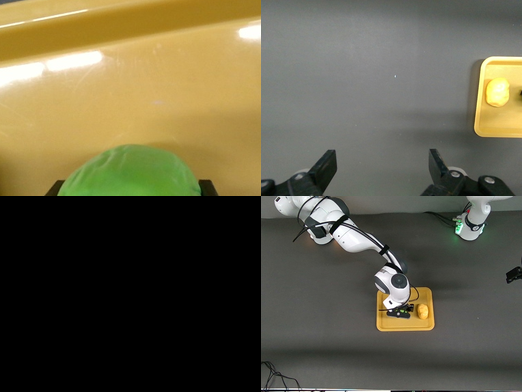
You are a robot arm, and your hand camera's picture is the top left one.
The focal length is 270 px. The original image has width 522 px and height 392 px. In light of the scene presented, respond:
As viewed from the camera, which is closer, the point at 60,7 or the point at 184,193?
the point at 184,193

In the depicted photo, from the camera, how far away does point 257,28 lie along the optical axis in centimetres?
15.8

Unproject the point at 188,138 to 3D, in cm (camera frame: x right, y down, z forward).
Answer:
(3.6, 2.5, 16.3)

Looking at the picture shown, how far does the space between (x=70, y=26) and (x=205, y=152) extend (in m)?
0.109

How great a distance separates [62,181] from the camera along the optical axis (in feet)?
0.495

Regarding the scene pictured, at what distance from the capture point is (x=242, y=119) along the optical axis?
16.0 cm

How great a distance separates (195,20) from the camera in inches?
6.16

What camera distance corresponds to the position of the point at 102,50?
0.167m

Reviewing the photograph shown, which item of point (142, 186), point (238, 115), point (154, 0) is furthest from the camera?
point (238, 115)

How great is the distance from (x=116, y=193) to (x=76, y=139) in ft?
0.226

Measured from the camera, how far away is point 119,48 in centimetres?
16.6

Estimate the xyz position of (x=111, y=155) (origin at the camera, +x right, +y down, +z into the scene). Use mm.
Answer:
(-9, 28, 129)

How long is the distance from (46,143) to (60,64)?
0.051 m

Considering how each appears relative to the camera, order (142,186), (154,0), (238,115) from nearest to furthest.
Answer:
(142,186)
(154,0)
(238,115)

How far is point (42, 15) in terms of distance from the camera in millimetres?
140

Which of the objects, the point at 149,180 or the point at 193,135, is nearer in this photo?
the point at 149,180

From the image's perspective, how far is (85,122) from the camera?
0.168m

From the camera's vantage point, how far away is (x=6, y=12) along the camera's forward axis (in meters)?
0.142

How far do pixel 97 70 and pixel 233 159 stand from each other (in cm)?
10.1

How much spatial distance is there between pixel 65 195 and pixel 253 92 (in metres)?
0.121

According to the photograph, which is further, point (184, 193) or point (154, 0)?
point (154, 0)

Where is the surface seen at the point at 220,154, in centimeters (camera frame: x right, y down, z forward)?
(5.6, 3.5, 16.1)

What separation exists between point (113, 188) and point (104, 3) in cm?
9.1
